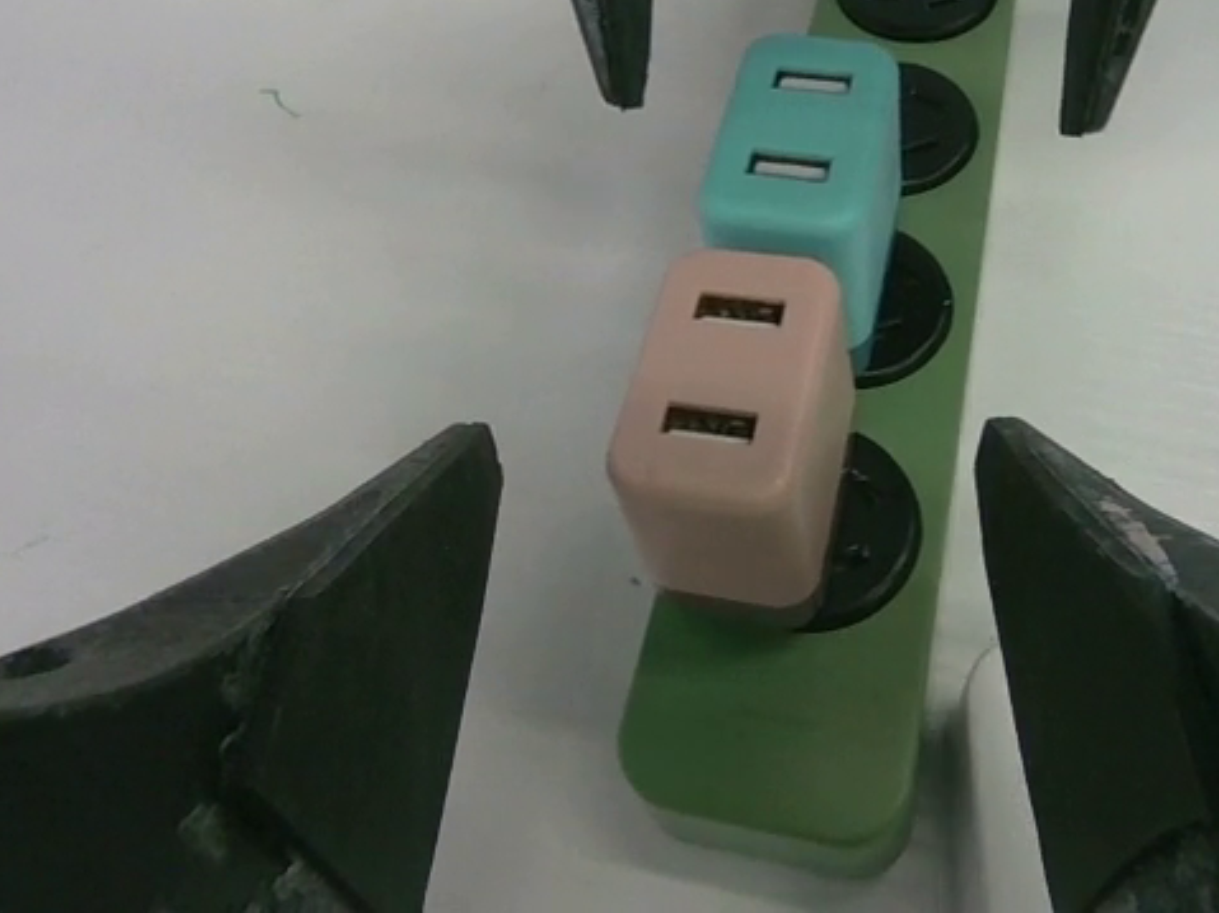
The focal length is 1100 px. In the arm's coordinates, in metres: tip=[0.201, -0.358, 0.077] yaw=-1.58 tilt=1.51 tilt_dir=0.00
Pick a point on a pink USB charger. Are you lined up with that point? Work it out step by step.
Pink USB charger: at (731, 418)
Where the gripper would land if lowered straight down: (738, 443)
Offset right in the image ≈ 0.000 m
Offset up in the image ≈ 0.000 m
Image right, in the arm's axes = (cos(yaw), sin(yaw)) = (cos(-1.58), sin(-1.58)) = (-0.009, -1.000)
Image up, in the arm's axes = (-sin(yaw), cos(yaw)) = (1.000, -0.009)
Move = offset right × image right + offset up × image up = 0.000 × (-0.009, -1.000) + 0.000 × (1.000, -0.009) = (0.000, 0.000) m
Target = tip + move = (0.201, -0.358) + (0.000, 0.000) = (0.201, -0.358) m
Distance to move = √(0.000² + 0.000²) = 0.000 m
Lined up (within 0.02 m)? 0.000 < 0.02, so yes
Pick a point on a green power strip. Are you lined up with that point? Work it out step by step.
Green power strip: at (780, 764)
Where the gripper would land if lowered straight down: (738, 443)
Offset right in the image ≈ 0.001 m
Offset up in the image ≈ -0.032 m
Image right, in the arm's axes = (cos(yaw), sin(yaw)) = (cos(-1.58), sin(-1.58)) = (-0.009, -1.000)
Image up, in the arm's axes = (-sin(yaw), cos(yaw)) = (1.000, -0.009)
Move = offset right × image right + offset up × image up = 0.001 × (-0.009, -1.000) + (-0.032) × (1.000, -0.009) = (-0.032, -0.001) m
Target = tip + move = (0.201, -0.358) + (-0.032, -0.001) = (0.169, -0.359) m
Distance to move = √((-0.032)² + (-0.001)²) = 0.032 m
Lined up (within 0.02 m)? 0.032 ≥ 0.02, so no
